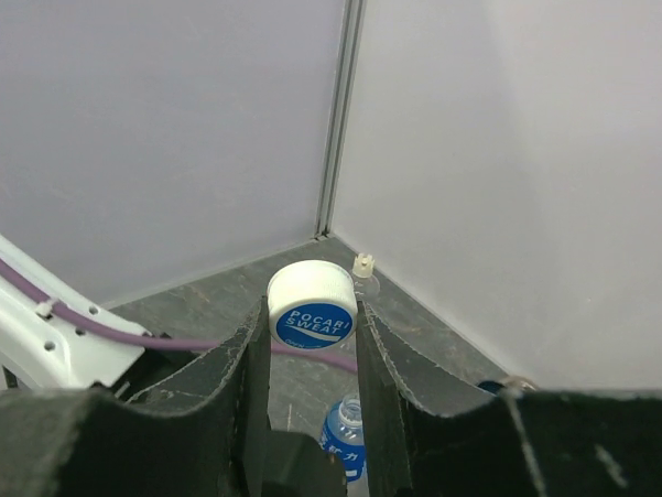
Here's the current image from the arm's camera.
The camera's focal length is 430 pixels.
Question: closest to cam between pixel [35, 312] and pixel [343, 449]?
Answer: Pixel [35, 312].

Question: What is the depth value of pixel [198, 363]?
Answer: 3.6 inches.

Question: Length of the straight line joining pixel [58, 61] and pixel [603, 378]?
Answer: 37.7 inches.

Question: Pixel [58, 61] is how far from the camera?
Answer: 23.9 inches.

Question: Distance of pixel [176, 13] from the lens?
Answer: 26.5 inches.

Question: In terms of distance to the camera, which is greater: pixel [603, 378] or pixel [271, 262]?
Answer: Pixel [271, 262].

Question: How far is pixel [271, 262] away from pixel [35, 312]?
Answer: 28.3 inches.

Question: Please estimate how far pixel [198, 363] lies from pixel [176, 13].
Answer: 28.9 inches.

